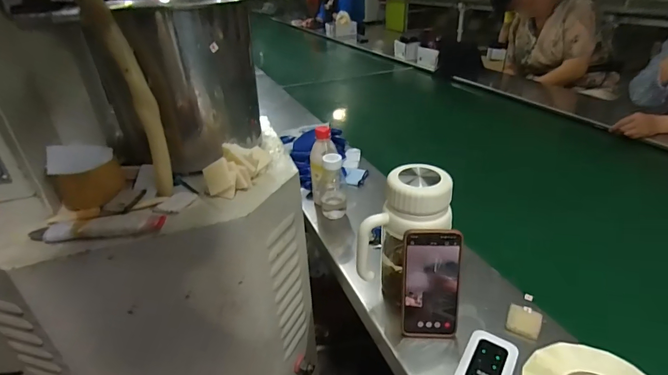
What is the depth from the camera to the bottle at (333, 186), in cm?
77.3
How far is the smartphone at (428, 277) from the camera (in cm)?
50.9
